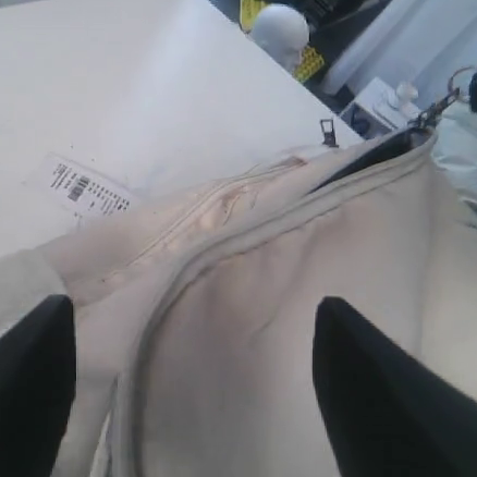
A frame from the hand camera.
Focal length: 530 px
**How far away is the white paper tag at <76, 187> from the hand's fingertips?
[A] 19.8 centimeters
[B] 40.1 centimeters
[C] 81.0 centimeters**
[B]

